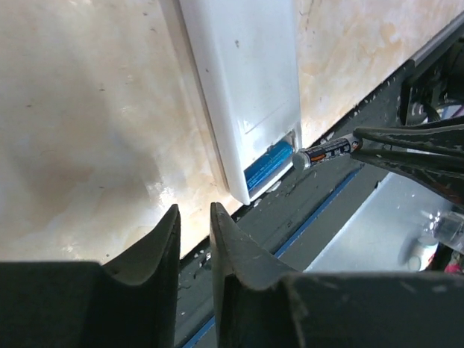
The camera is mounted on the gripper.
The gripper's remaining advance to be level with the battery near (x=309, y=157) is 1.2 inches.
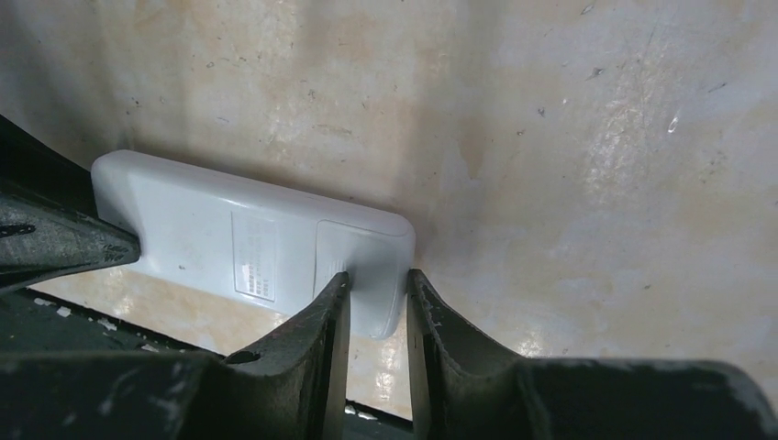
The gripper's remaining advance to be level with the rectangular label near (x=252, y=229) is 0.5 inches.
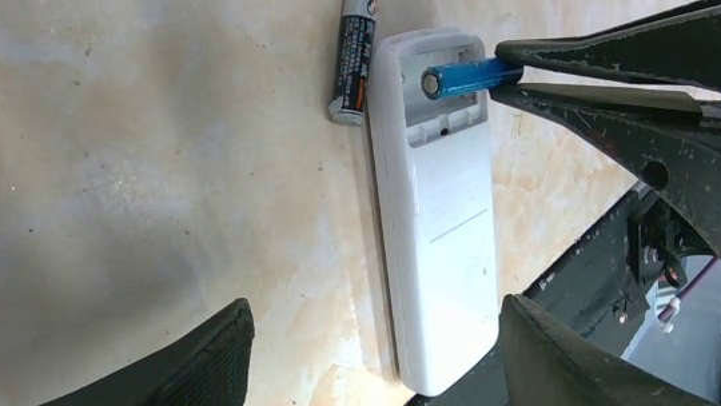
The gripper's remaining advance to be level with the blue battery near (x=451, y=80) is 2.9 inches.
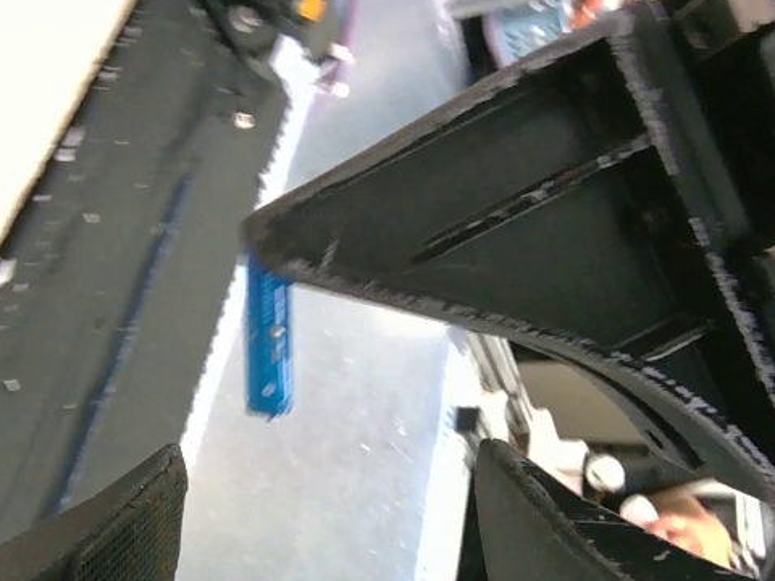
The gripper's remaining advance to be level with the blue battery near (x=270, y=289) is 1.1 inches.
